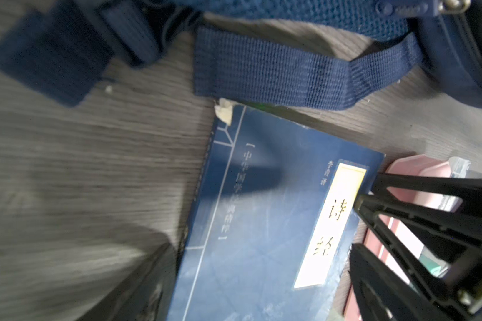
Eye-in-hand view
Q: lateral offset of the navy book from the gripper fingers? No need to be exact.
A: 9 millimetres to the right
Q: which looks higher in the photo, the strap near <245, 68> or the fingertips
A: the strap near <245, 68>
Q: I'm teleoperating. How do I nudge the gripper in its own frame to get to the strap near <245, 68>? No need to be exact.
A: 5 millimetres to the left, 77 millimetres up, 27 millimetres forward
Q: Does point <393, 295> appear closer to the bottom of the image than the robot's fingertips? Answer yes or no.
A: yes
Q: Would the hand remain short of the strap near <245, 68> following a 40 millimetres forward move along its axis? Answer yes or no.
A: no
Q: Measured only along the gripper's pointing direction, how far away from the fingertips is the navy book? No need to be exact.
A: 19 millimetres
